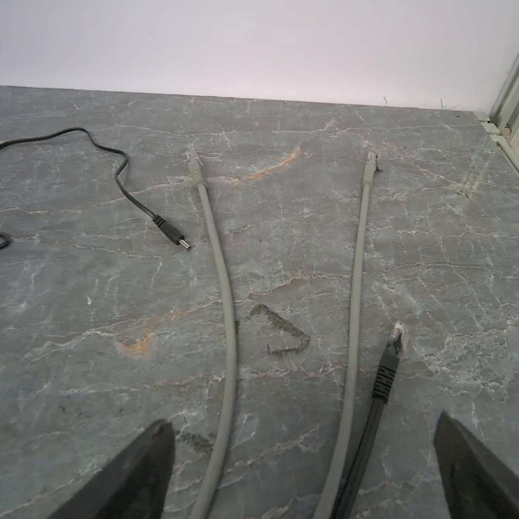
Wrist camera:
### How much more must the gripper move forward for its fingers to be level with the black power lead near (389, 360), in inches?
Around 2.8 inches forward.

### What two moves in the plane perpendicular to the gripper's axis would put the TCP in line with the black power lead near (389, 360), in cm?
The gripper should go 5.0 centimetres right and 3.8 centimetres down.

